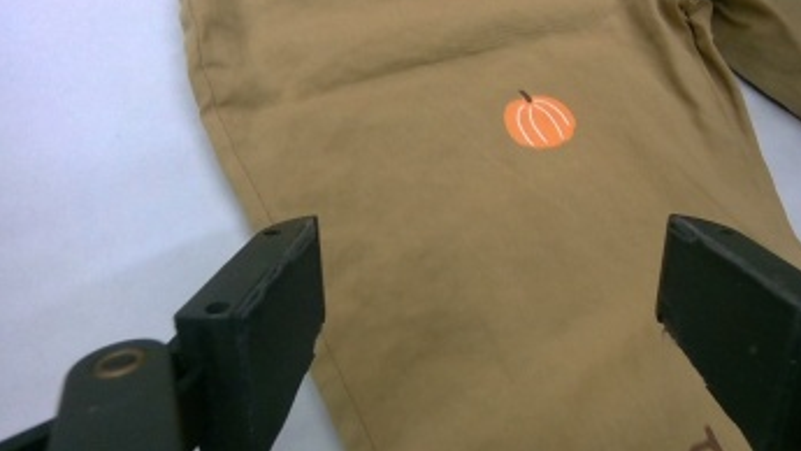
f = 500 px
the pumpkin measured width ... 2.6 centimeters.
the pumpkin z-depth ... 18.4 centimeters.
